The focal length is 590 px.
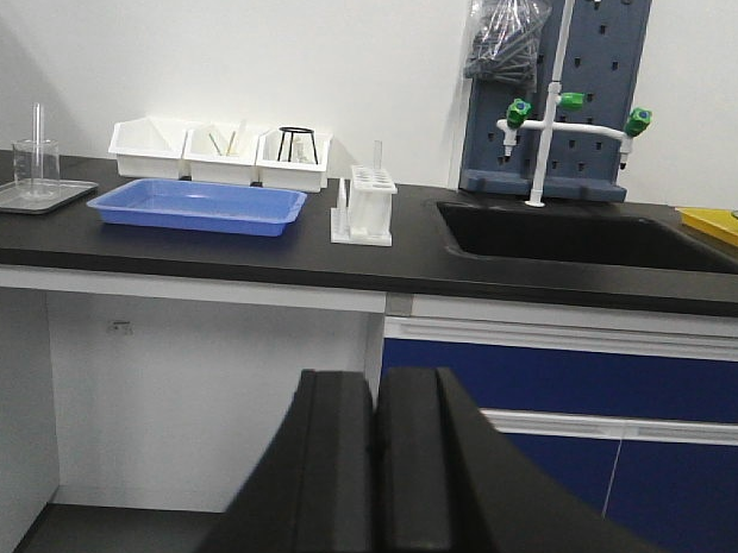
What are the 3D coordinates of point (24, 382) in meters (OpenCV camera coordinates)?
(-0.675, 0.207, 1.178)

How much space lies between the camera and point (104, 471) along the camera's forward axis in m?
1.36

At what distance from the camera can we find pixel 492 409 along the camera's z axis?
91.7 centimetres

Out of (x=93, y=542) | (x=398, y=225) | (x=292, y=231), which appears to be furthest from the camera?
(x=93, y=542)

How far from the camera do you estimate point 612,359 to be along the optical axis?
898 mm

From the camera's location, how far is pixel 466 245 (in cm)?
136.2

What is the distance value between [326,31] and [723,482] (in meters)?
1.23

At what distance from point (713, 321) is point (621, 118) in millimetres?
749

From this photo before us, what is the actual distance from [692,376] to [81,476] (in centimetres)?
126.7

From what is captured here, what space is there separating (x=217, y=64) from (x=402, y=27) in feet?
1.51

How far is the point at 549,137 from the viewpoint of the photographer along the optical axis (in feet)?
4.39

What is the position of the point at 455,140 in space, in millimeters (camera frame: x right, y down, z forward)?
(220, -346, 1494)

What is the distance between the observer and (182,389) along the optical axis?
1.30 meters

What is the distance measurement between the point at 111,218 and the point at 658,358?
0.87 meters

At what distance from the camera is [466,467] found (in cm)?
8.4

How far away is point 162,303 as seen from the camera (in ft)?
4.08

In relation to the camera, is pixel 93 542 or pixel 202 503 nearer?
pixel 93 542

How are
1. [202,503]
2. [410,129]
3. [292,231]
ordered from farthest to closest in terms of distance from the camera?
[410,129]
[202,503]
[292,231]

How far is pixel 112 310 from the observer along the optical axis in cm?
123.9

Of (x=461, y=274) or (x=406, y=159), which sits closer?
(x=461, y=274)

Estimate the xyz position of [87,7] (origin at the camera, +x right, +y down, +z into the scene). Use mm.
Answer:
(-664, -637, 1386)

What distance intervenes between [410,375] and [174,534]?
1.39 metres

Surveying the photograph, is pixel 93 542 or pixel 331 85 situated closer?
pixel 93 542
